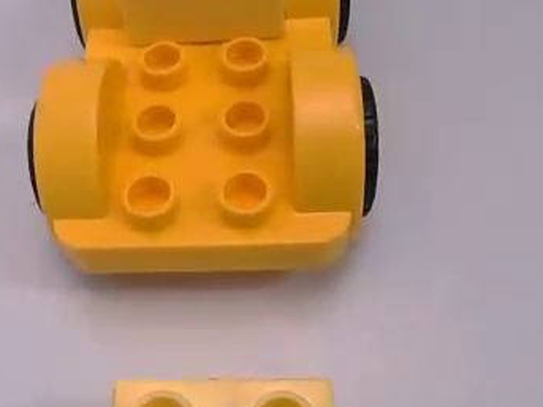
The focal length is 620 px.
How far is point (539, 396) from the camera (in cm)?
10.7
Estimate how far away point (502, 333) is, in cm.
11.3
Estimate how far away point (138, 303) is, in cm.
12.2
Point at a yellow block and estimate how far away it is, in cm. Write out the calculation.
Pixel: (184, 157)
Edge pixels: (34, 157), (362, 140)
Span in the image = √((362 - 34)² + (157 - 140)²) = 328 px
Real span ≈ 5.5 cm
Depth = focal length × real span / span in the image = 620 × 5.5 / 328 = 10.4 cm
